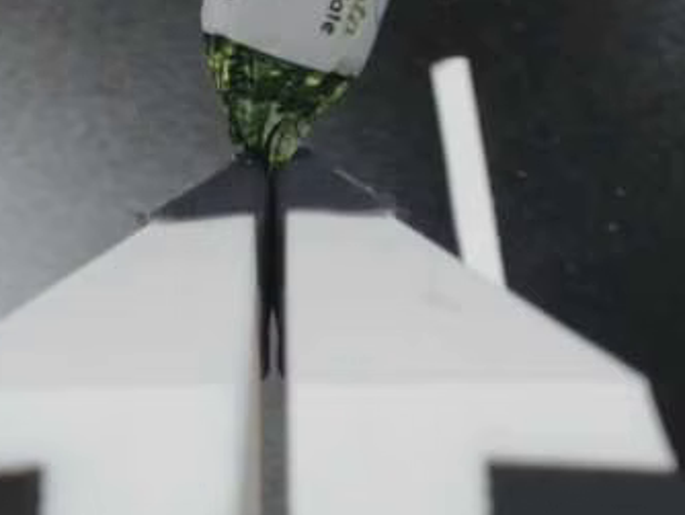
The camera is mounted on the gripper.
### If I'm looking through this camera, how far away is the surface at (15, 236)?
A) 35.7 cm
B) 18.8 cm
A

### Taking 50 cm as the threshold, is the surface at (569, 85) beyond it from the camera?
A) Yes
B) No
B

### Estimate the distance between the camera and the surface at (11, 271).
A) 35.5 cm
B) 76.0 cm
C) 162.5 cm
A

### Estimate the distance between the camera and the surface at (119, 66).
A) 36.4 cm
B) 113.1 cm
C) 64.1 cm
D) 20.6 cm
A

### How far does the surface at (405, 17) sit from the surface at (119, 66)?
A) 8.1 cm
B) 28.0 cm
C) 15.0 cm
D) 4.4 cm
A

